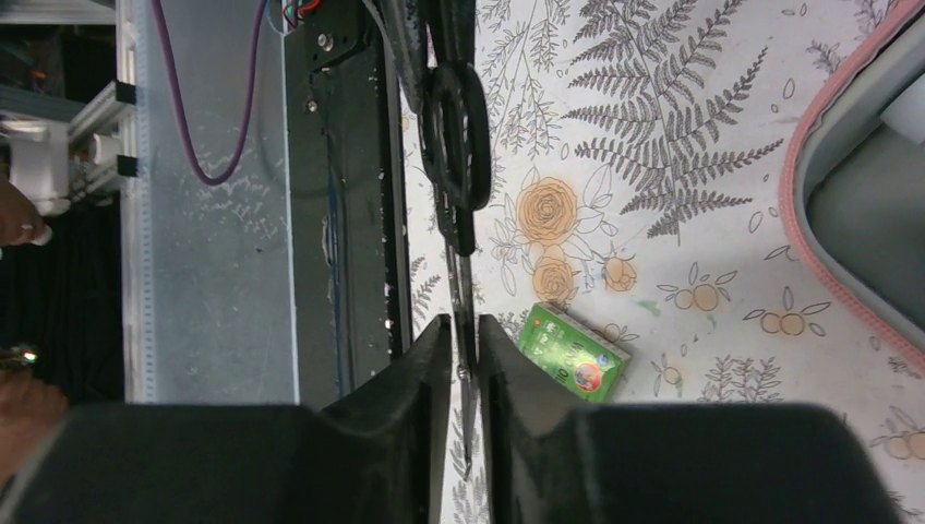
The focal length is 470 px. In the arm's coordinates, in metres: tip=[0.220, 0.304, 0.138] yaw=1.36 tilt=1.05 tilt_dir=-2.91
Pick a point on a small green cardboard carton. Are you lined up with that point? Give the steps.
Small green cardboard carton: at (583, 360)
Going straight down, the gripper lands at: (616, 306)
Gap right in the picture ≈ -0.012 m
Gap up in the picture ≈ -0.028 m
Picture right, in the arm's axes = (cos(yaw), sin(yaw)) = (cos(1.36), sin(1.36)) = (0.209, 0.978)
Picture up, in the arm's axes = (-sin(yaw), cos(yaw)) = (-0.978, 0.209)
Move = gap right * picture right + gap up * picture up = -0.012 * (0.209, 0.978) + (-0.028) * (-0.978, 0.209) = (0.025, -0.018) m
Target = tip + move = (0.220, 0.304) + (0.025, -0.018) = (0.245, 0.286) m
Length of the move = sqrt(0.025^2 + (-0.018)^2) = 0.031 m
Lined up (within 0.02 m)? 0.031 >= 0.02, so no
